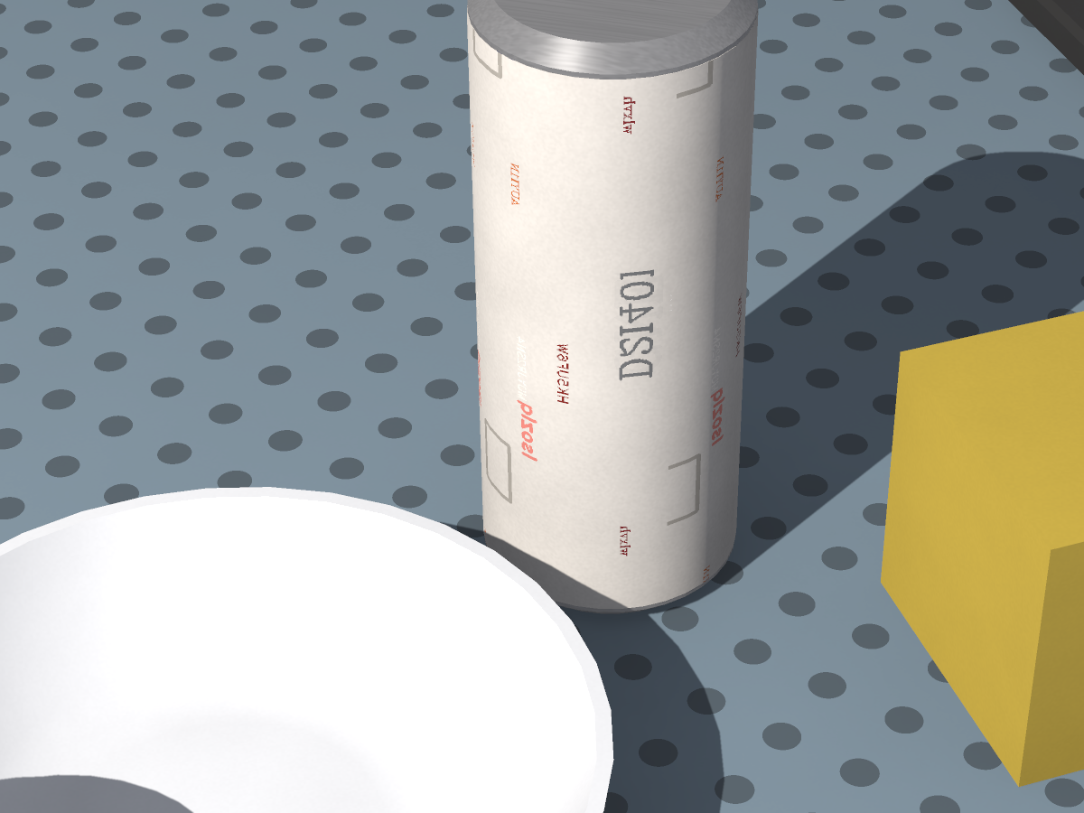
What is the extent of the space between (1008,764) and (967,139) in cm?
22.7

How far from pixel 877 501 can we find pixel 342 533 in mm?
120

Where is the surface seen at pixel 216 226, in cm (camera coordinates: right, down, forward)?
(-8.0, -4.5, 67.3)

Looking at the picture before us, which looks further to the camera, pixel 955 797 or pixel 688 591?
pixel 688 591

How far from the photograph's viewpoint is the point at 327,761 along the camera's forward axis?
0.520 m

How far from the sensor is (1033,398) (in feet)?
1.695

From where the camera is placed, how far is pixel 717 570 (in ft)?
1.842

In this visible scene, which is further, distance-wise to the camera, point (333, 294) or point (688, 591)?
point (333, 294)

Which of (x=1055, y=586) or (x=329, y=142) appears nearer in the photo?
(x=1055, y=586)

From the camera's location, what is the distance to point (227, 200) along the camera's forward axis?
0.682 metres

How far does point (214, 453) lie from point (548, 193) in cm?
13.9

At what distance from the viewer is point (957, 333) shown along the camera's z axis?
634 mm

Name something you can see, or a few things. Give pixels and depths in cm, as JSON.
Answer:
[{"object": "can", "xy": [612, 288], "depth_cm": 50.4}]

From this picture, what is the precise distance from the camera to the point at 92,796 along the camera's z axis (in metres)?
0.514

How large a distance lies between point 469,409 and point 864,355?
93 millimetres

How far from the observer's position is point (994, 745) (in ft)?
1.724

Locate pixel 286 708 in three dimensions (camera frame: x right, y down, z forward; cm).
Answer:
(-5.0, 5.9, 53.2)

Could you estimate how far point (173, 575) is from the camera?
0.543 meters
